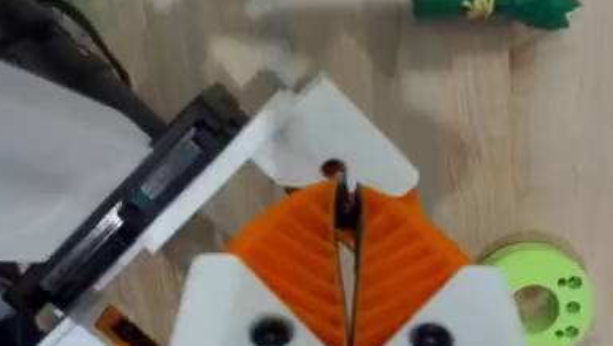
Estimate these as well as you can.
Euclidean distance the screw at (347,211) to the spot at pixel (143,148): 7 cm
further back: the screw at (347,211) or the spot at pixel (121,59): the spot at pixel (121,59)
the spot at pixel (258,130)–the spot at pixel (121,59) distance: 22 cm
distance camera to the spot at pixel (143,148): 19 cm
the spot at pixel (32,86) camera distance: 16 cm
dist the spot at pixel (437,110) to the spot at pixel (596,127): 11 cm
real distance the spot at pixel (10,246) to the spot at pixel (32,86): 5 cm
